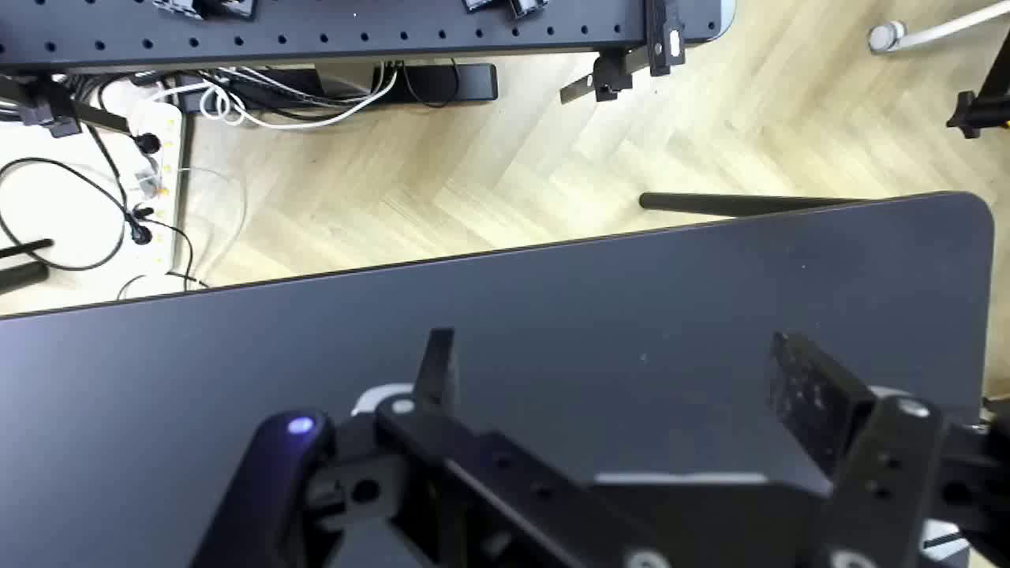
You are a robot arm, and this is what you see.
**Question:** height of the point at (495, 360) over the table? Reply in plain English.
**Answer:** It's 0.0 centimeters up.

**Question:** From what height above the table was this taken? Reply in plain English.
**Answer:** It's 50.0 centimeters up.

